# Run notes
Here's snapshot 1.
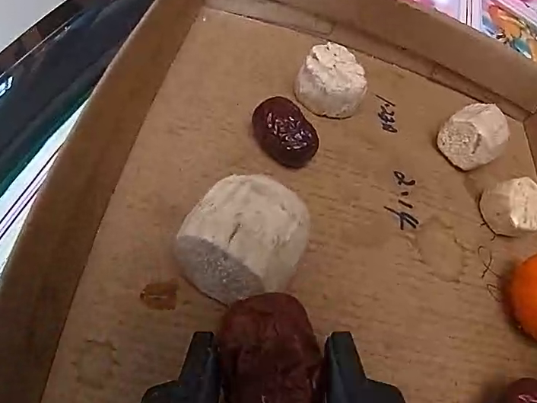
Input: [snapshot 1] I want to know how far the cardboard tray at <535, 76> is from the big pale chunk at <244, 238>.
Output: ~7.8 inches
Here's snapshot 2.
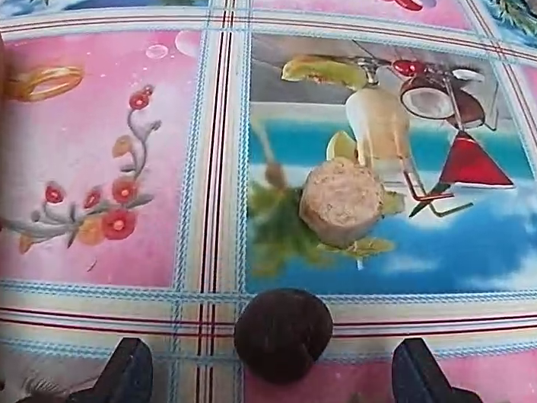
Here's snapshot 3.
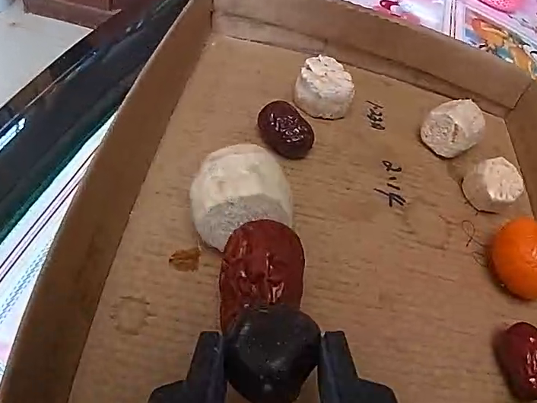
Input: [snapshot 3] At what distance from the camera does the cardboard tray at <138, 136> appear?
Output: The cardboard tray at <138, 136> sits about 6.8 inches away.
